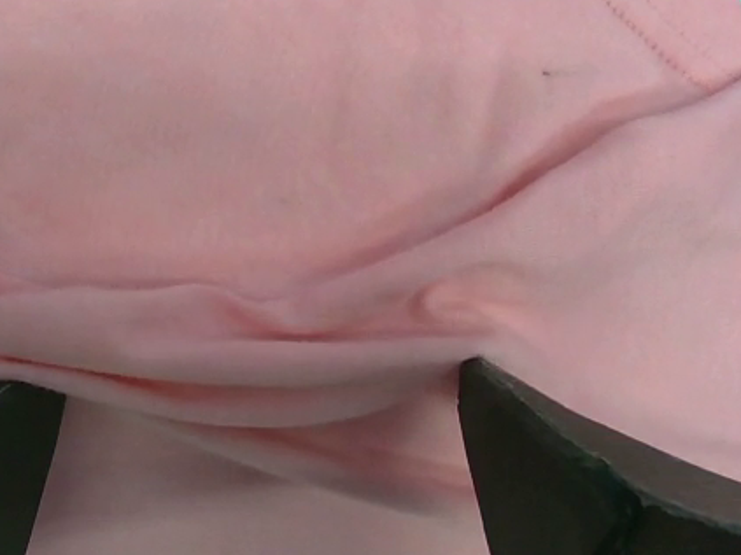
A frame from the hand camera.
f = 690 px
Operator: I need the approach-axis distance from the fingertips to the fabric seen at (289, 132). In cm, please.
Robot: 4.0 cm
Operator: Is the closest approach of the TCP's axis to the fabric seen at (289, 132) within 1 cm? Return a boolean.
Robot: False
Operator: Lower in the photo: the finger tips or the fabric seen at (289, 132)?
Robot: The finger tips
